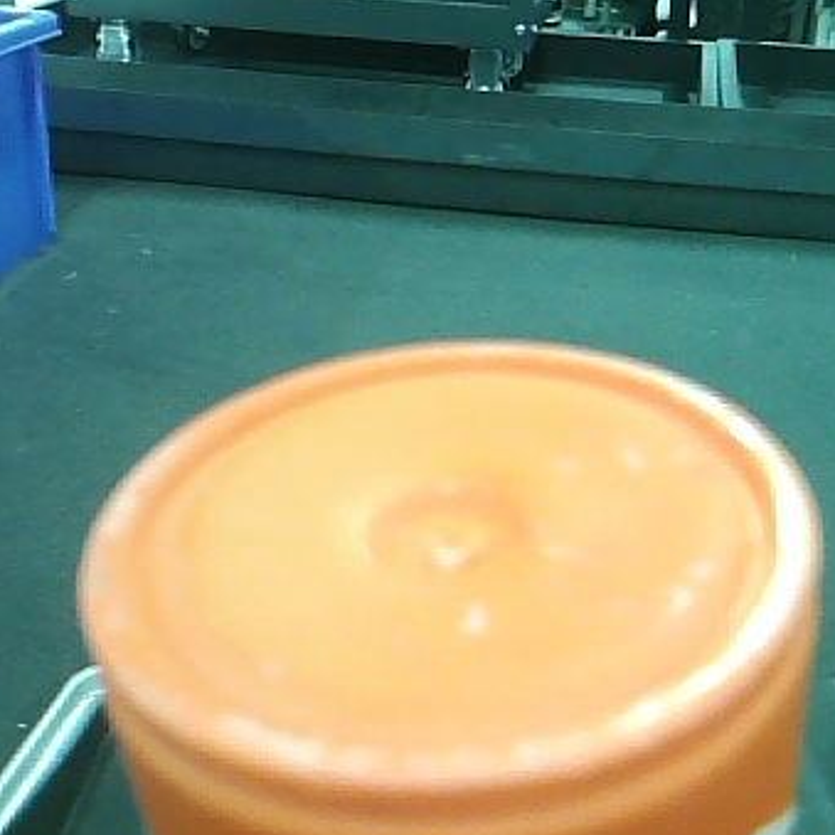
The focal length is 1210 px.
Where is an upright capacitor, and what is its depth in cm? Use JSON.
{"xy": [449, 592], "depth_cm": 7.5}
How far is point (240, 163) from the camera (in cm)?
111.2
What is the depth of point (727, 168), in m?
1.038
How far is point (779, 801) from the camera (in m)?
0.076
